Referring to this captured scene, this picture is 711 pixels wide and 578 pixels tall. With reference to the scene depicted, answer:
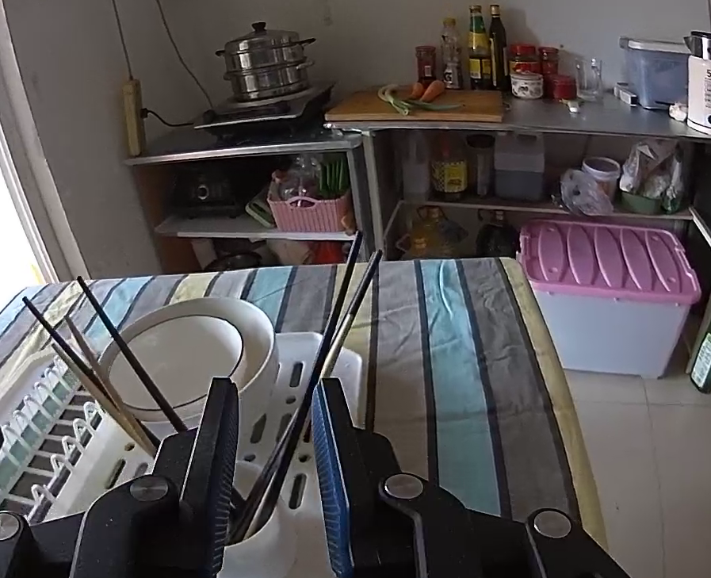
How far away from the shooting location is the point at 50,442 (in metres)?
0.38

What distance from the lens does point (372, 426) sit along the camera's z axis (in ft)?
1.28

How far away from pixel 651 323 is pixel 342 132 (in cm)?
96.6

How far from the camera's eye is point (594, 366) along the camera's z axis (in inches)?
50.95

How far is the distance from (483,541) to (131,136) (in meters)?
1.49

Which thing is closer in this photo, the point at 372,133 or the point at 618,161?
the point at 372,133

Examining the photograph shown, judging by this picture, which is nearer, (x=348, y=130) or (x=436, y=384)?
(x=436, y=384)

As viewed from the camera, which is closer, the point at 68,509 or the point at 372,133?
the point at 68,509

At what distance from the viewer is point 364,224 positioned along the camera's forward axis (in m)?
1.29

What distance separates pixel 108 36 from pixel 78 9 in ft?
0.46

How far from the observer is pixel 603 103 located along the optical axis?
1.17 m

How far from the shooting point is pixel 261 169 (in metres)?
1.44

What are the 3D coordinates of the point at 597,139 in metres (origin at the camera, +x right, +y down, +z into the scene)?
(0.794, -0.458, 1.381)

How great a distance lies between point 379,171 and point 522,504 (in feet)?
3.43

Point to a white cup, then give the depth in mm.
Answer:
(267, 549), 249 mm

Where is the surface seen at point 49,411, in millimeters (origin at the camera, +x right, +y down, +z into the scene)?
(-302, 128, 411)

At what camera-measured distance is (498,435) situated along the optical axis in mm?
369

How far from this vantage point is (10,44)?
2.877 feet
